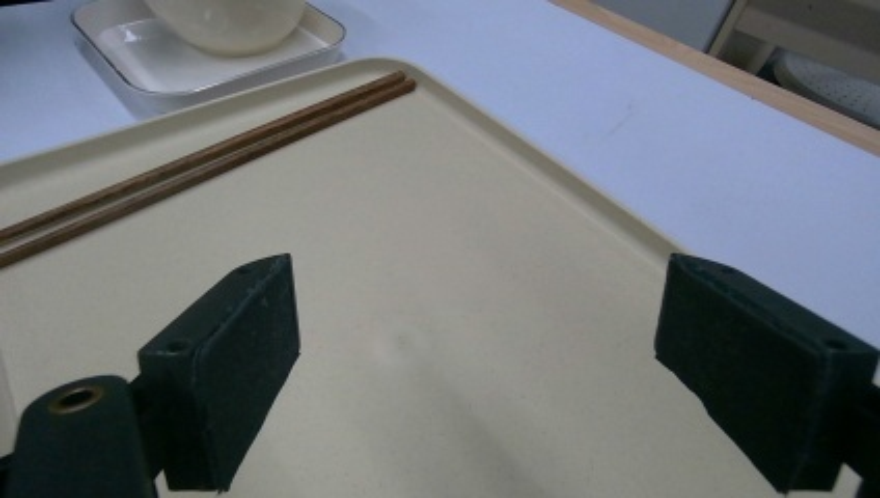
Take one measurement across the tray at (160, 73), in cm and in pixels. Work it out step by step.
True size ≈ 16.9 cm
Edges: (90, 58), (337, 58)
Apparent size = 337 − 90 = 247 px
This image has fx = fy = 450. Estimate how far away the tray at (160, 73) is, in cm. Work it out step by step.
Distance = focal length × true size / apparent size = 450 × 16.9 / 247 = 30.8 cm
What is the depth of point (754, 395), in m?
0.076
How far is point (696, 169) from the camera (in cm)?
28.2
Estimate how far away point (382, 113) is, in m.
0.290
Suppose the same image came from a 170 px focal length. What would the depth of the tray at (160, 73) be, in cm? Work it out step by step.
Distance = focal length × true size / apparent size = 170 × 16.9 / 247 = 11.6 cm
